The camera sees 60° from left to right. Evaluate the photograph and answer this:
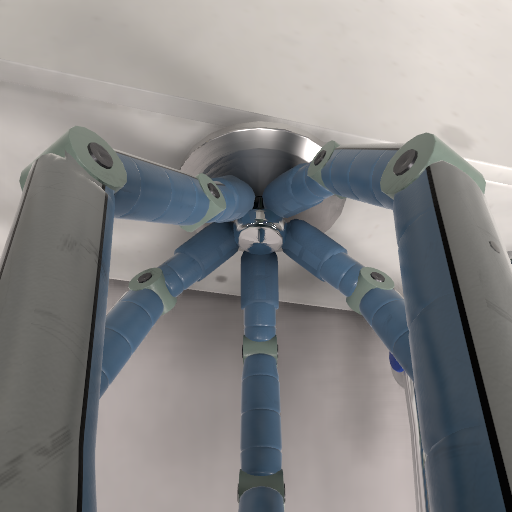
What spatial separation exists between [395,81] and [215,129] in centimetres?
8.4

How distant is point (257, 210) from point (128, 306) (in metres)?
0.055

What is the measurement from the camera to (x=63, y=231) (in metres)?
0.064

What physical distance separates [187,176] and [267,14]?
11.6cm

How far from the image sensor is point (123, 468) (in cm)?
18.6

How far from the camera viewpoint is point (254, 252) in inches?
6.67

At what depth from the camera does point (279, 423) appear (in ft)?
0.493

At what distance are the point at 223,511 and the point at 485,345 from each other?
0.559 ft

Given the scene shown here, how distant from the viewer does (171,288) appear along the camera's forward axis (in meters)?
0.153

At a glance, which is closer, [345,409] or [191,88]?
[191,88]

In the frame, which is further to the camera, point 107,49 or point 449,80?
point 449,80

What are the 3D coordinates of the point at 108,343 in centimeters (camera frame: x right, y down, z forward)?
(-4.3, 2.5, 13.0)

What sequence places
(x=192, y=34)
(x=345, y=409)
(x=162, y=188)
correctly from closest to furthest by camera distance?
1. (x=162, y=188)
2. (x=192, y=34)
3. (x=345, y=409)

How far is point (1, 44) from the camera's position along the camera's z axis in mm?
142

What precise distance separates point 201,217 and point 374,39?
139 millimetres

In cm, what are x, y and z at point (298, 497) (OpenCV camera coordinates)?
(1.9, 10.6, 19.5)

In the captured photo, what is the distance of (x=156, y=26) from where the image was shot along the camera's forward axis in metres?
0.169

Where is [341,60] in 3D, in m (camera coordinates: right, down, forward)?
(0.036, -0.082, 0.187)

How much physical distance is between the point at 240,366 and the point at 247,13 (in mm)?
163

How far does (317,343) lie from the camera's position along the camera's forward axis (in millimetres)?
245

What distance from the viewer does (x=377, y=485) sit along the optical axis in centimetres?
20.7

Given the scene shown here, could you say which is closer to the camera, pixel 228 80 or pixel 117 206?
pixel 117 206

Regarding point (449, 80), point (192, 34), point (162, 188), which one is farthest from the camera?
point (449, 80)
